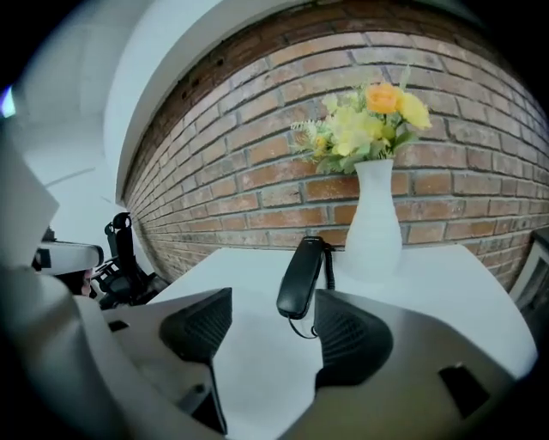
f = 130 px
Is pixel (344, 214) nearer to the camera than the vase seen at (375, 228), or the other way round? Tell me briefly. Closer: the vase seen at (375, 228)
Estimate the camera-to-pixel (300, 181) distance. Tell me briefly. Depth: 286 millimetres.
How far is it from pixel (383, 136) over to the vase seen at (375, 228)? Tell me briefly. Best guess: 127 millimetres.
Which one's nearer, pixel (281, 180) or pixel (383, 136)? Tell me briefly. Pixel (383, 136), by the look of it.
